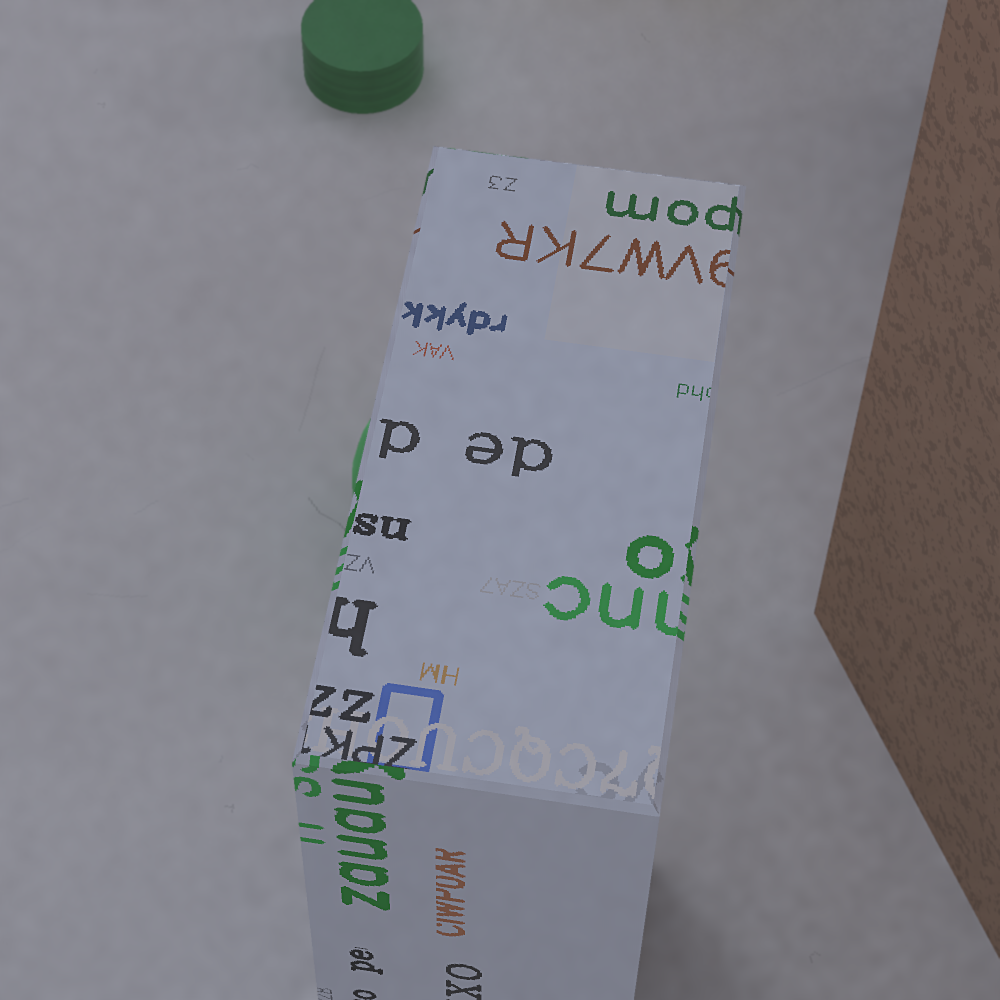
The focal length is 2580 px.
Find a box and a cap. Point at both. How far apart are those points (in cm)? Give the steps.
Box: pixel (516, 587), depth: about 27.3 cm
Cap: pixel (362, 53), depth: about 54.3 cm
Difference in the image plane: about 10.8 cm
Depth difference = 54.3 - 27.3 = 27.0 cm
Straight-line distance = sqrt(difference in the image plane^2 + depth difference^2) = sqrt(10.8^2 + 27.0^2) = 29.1 cm
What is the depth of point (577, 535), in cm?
27.7
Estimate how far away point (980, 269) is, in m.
0.367
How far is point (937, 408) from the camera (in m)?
0.397
